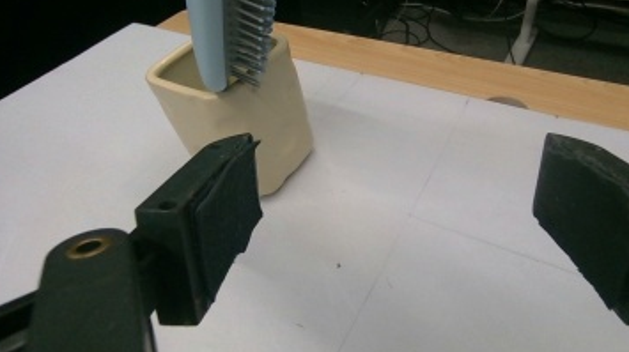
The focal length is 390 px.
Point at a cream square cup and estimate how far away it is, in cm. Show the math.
Position in the image: (261, 110)
Edges: (184, 143), (296, 79)
Apparent size = √((296 − 184)² + (143 − 79)²) = 129 px
True size ≈ 9.5 cm
Depth = focal length × true size ÷ apparent size = 390 × 9.5 ÷ 129 = 28.7 cm
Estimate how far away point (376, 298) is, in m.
0.245
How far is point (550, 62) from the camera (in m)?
1.511
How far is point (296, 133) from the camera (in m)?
0.302
